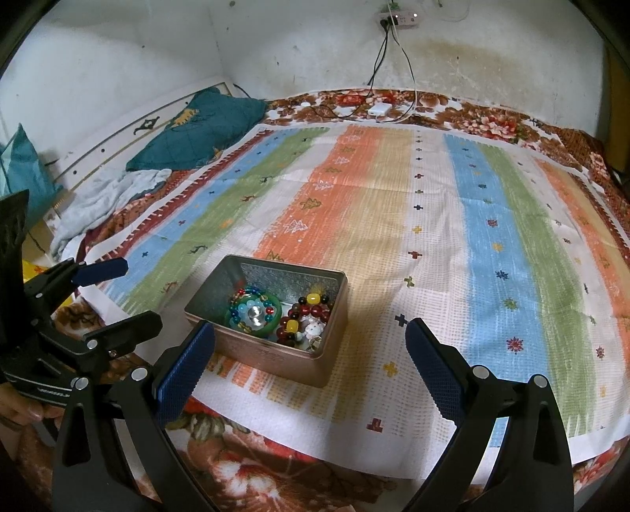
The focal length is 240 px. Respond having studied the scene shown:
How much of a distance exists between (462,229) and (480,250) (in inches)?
1.92

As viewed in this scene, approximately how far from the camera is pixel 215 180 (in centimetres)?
59.0

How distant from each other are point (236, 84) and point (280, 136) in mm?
751

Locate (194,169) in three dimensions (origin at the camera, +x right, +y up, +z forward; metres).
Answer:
(-0.392, 0.291, 0.686)

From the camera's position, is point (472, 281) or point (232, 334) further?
point (472, 281)

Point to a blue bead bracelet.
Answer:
(254, 311)

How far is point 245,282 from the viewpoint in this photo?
0.293 metres

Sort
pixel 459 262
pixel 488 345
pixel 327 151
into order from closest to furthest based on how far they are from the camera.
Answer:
pixel 488 345 → pixel 459 262 → pixel 327 151

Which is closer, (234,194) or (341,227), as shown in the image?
(341,227)

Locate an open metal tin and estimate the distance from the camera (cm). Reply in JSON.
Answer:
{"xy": [252, 351], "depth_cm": 19.5}

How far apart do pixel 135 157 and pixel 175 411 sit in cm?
101.1

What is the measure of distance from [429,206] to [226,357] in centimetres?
38.3

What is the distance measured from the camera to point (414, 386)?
182mm

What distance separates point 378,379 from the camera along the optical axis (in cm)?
19.0

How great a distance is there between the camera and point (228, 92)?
107.1cm

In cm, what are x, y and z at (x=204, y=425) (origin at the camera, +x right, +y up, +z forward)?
(-11.4, -17.5, 19.0)

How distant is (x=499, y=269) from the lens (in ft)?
0.883

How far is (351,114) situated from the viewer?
83.3 centimetres

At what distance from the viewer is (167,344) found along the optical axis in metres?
0.256
